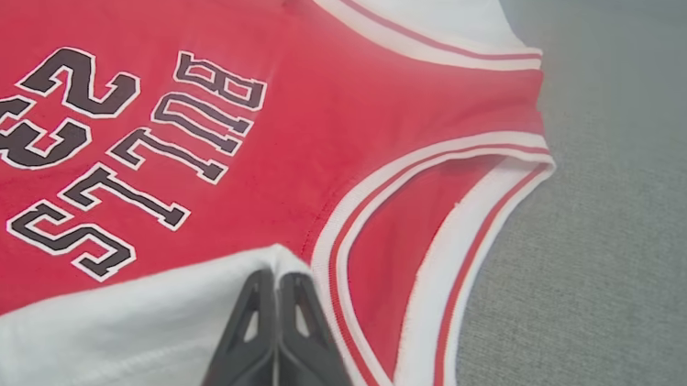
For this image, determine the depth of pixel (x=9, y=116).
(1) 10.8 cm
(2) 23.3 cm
(2)

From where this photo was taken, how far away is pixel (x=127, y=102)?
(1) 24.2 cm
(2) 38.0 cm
(1)

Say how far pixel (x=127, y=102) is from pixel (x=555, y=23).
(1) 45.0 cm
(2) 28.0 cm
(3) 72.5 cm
(2)

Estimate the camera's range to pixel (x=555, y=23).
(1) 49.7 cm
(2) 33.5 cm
(2)

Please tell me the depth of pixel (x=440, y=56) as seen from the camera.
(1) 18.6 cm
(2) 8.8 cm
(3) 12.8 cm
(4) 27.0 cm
(4)

